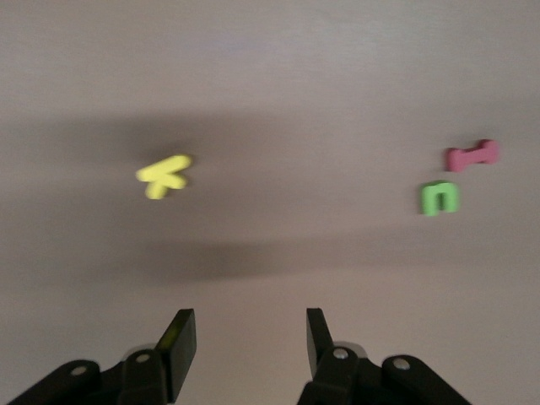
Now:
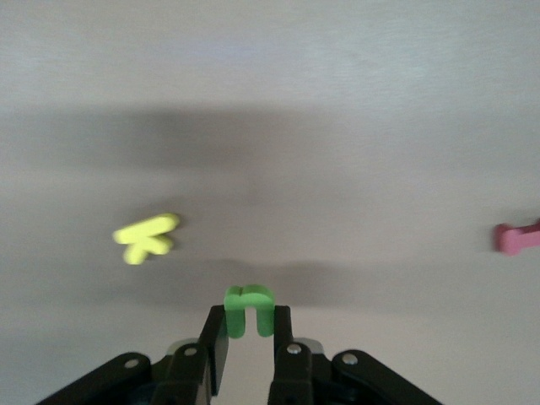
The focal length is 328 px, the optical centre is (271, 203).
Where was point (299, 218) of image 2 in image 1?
[291, 152]
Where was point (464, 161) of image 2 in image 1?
[418, 97]
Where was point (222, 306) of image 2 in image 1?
on the gripper
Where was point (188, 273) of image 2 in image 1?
[200, 207]
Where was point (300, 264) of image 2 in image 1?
[294, 191]
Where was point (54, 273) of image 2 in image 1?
[82, 216]
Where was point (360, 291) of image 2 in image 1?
[344, 212]
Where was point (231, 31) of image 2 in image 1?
out of view
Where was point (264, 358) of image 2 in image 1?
[268, 278]
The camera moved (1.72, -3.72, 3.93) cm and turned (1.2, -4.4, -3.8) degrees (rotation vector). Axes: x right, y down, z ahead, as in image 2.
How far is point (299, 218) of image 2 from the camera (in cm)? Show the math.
In image 1: (291, 152)
Lens distortion: small
With the camera's turn undone = (291, 152) rotated by (-1.2, 4.4, 3.8) degrees = (319, 161)
Parallax in y = 161 - 218 = -57 px
Pixels from centre = 161 - 203 = -42 px
Depth = (focal length × move down - pixels from centre × move ahead) / parallax = (328 × (-3.72) - (-42) × 3.93) / (-57) = (-1220.16 - (-165.06)) / (-57) = -1055.1 / (-57) = 18.5 cm
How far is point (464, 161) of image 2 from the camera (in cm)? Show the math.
In image 1: (418, 97)
Lens distortion: small
With the camera's turn undone = (418, 97) rotated by (-1.2, 4.4, 3.8) degrees = (455, 112)
Parallax in y = 112 - 161 = -49 px
Pixels from centre = 112 - 203 = -91 px
Depth = (focal length × move down - pixels from centre × move ahead) / parallax = (328 × (-3.72) - (-91) × 3.93) / (-49) = (-1220.16 - (-357.63)) / (-49) = -862.53 / (-49) = 17.6 cm
